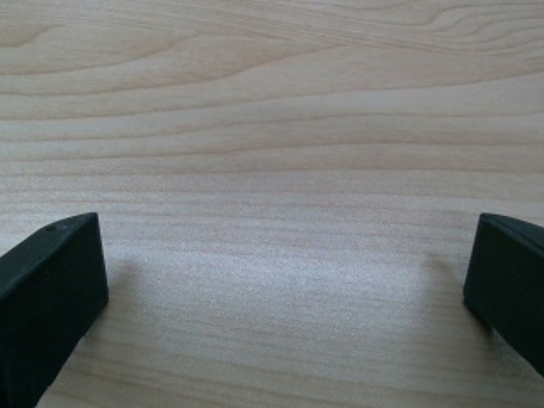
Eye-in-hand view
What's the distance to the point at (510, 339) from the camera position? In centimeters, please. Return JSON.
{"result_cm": 7.6}
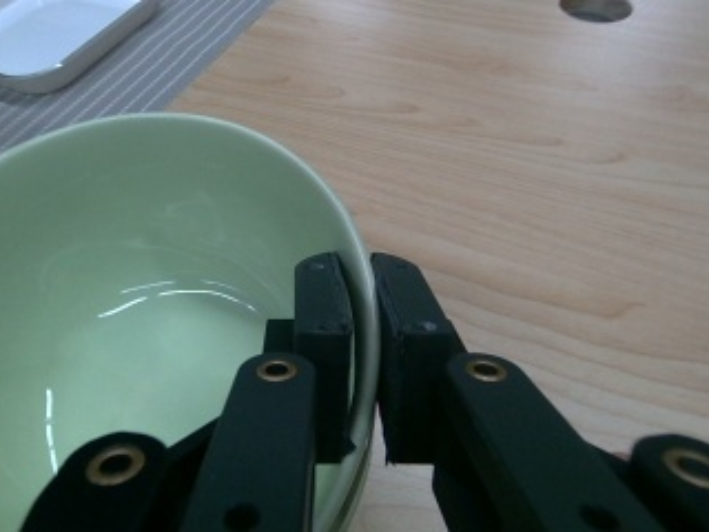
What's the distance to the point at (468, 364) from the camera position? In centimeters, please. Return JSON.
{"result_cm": 7.5}
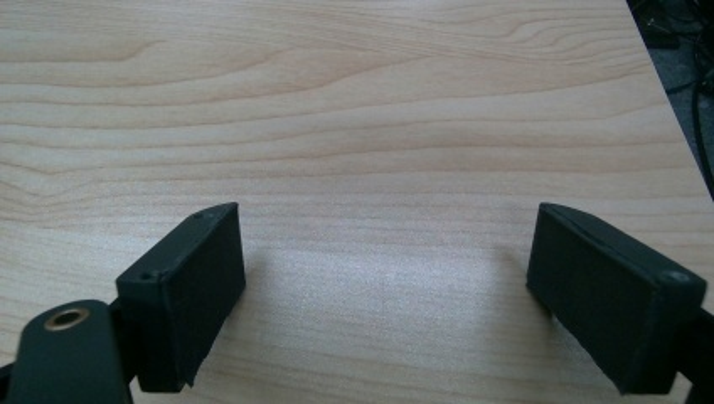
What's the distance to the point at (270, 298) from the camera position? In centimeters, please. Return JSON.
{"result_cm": 10.0}
